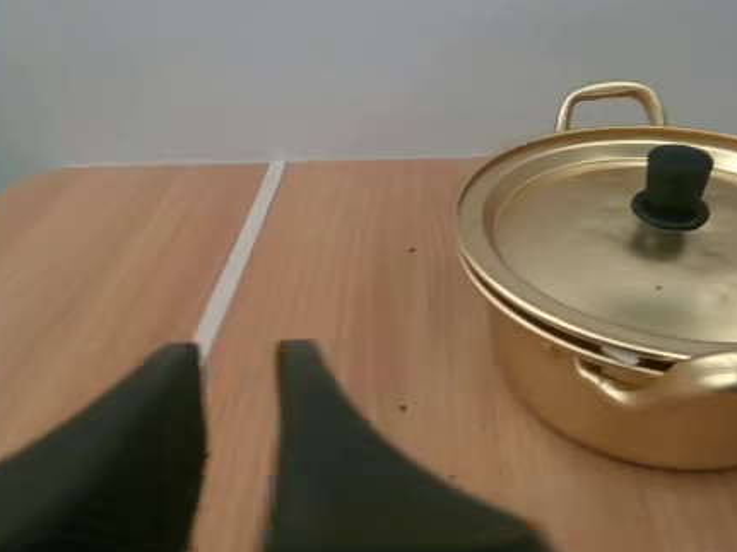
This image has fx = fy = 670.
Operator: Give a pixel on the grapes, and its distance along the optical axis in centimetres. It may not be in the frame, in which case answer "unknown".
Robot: unknown
